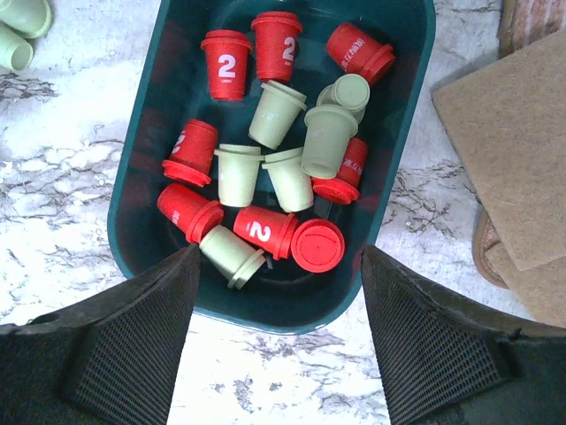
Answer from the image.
What lateral offset do the fingertips have to make up to be aligned with the dark teal plastic tray at pixel x=286, y=300 in cm?
Answer: 0.6 centimetres to the right.
How far do I need to slide sideways to line up with the green-lidded white cup at pixel x=236, y=260?
(a) 2.9 centimetres to the left (b) 2.9 centimetres to the right
Answer: (a)
how far till the fingertips are even with the dark teal plastic tray at pixel x=286, y=300
(in cm)
Answer: 3.3 centimetres.
Where along the depth axis is the green-lidded white cup at pixel x=236, y=260, counting from the camera?
(a) 37.0 centimetres (b) 24.6 centimetres
Answer: (b)
